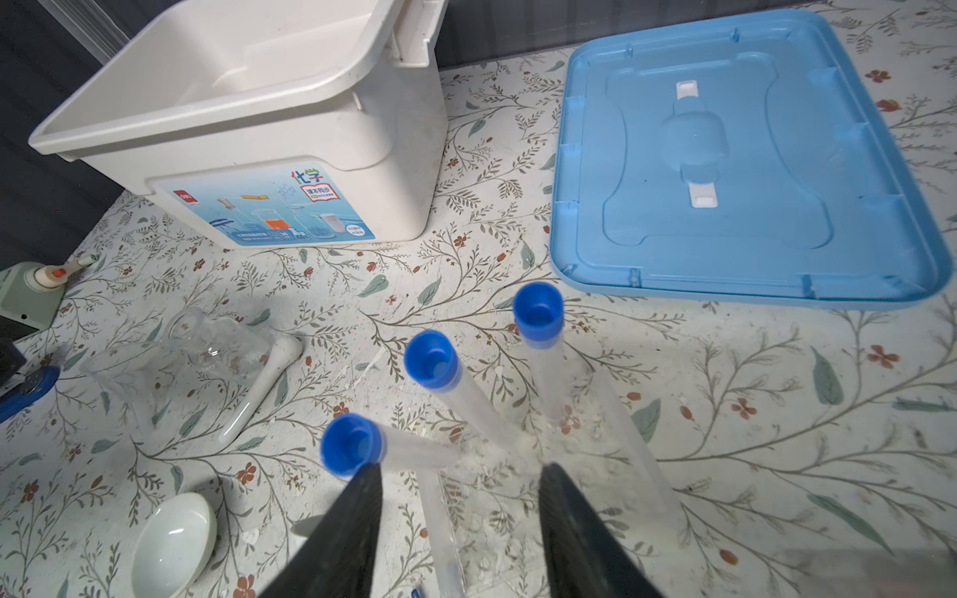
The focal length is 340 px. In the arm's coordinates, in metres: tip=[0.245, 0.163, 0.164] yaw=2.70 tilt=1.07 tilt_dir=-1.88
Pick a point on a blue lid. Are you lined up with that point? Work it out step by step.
Blue lid: pixel (735, 188)
Where the gripper would land if it went straight down: (516, 508)
Gap right in the picture ≈ 0.207 m
Gap up in the picture ≈ 0.210 m
Picture right, in the arm's axes = (cos(yaw), sin(yaw)) = (cos(2.70), sin(2.70)) = (-0.904, 0.427)
Picture up, in the arm's axes = (-sin(yaw), cos(yaw)) = (-0.427, -0.904)
Move = gap right × picture right + gap up × picture up = 0.207 × (-0.904, 0.427) + 0.210 × (-0.427, -0.904) = (-0.277, -0.101) m
New position = tip + move = (0.245, 0.163) + (-0.277, -0.101) = (-0.032, 0.062) m
Distance to move = √((-0.277)² + (-0.101)²) = 0.295 m
Lined up (within 0.02 m)? 0.295 ≥ 0.02, so no
